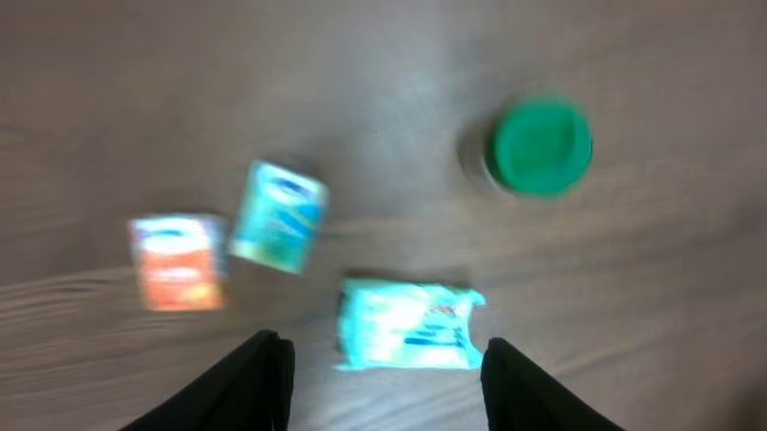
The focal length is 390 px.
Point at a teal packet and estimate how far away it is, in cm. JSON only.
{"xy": [403, 325], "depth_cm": 32.3}
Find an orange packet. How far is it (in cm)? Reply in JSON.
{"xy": [174, 241], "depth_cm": 29.2}
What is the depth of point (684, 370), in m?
0.38
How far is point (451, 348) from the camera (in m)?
0.33
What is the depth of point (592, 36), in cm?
32.6
